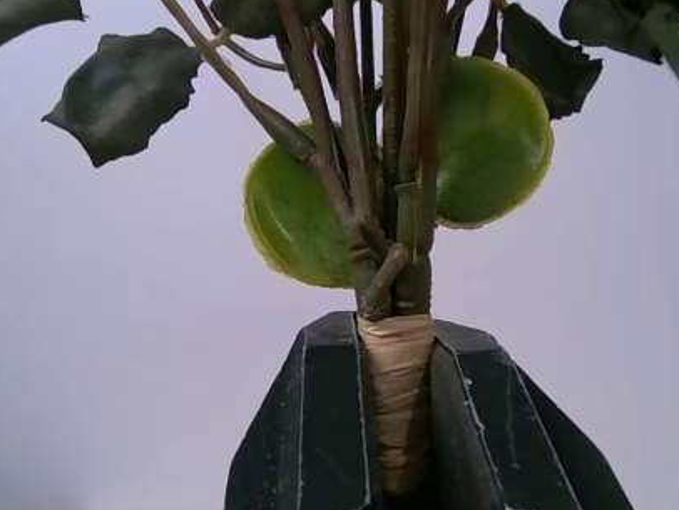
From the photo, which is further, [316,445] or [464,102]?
[464,102]

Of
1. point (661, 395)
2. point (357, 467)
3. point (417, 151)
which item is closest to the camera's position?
point (357, 467)

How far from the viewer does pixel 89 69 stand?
0.109 metres

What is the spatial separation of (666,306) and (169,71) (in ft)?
1.843

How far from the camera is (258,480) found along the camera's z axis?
6.3cm

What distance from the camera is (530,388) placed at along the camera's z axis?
0.077 metres

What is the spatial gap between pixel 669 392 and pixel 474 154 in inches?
22.19

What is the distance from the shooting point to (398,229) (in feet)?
0.309

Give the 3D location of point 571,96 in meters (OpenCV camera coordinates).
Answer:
(0.046, -0.032, 0.133)

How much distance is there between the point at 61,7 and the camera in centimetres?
10.6

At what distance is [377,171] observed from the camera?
9.6 centimetres

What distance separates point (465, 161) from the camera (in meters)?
0.099

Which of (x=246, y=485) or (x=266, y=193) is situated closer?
(x=246, y=485)

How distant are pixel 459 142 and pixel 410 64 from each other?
0.014 m

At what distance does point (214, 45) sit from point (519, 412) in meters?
0.081

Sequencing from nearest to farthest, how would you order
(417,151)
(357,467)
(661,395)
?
(357,467) < (417,151) < (661,395)

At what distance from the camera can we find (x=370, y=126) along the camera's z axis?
3.92 inches

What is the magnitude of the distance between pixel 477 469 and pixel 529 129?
0.182 feet

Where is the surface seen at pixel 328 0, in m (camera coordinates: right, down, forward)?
(-0.002, -0.037, 0.097)

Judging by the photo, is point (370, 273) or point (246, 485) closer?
point (246, 485)

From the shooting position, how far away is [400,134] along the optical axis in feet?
0.314

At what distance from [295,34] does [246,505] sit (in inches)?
2.64

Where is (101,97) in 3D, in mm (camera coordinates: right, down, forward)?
(-39, -26, 108)
